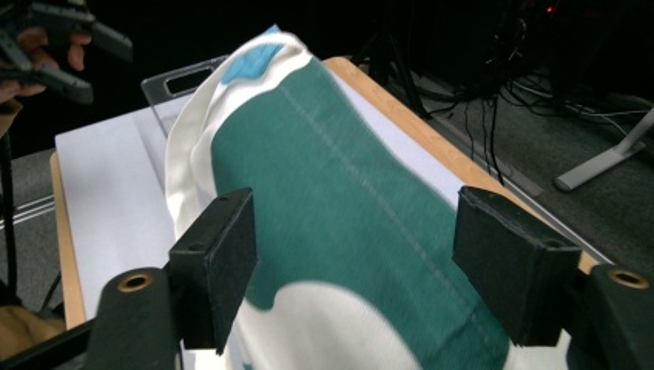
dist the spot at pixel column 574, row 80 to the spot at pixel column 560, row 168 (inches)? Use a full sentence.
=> A straight line from the spot at pixel column 574, row 80 to the spot at pixel column 560, row 168 would be 15.5 in long.
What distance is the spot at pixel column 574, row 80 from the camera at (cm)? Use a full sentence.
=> Seen from the camera, the spot at pixel column 574, row 80 lies at a depth of 144.3 cm.
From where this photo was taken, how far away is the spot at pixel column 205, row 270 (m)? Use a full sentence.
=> The range from the camera to the spot at pixel column 205, row 270 is 0.067 m.
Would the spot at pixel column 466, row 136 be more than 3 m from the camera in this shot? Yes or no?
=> No
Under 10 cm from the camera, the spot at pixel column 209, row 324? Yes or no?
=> Yes
